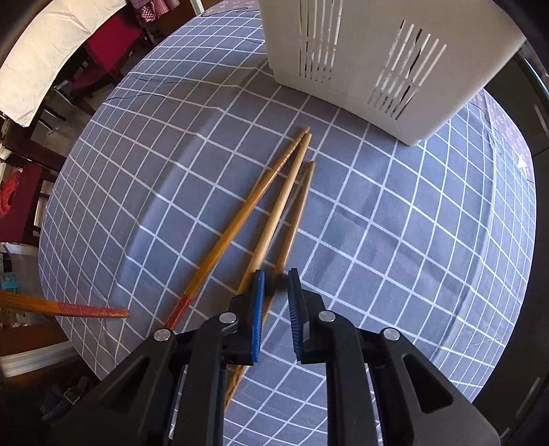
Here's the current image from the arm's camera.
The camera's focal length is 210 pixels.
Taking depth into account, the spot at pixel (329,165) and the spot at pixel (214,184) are 8cm apart.
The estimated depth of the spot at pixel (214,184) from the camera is 14cm.
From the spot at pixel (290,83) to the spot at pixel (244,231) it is 12cm.
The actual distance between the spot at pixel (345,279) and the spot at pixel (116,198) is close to 19cm.
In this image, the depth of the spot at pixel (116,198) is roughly 15cm.
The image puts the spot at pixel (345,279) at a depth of 13cm.
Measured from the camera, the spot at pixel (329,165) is 14cm away.
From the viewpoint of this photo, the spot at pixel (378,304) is 12cm away.
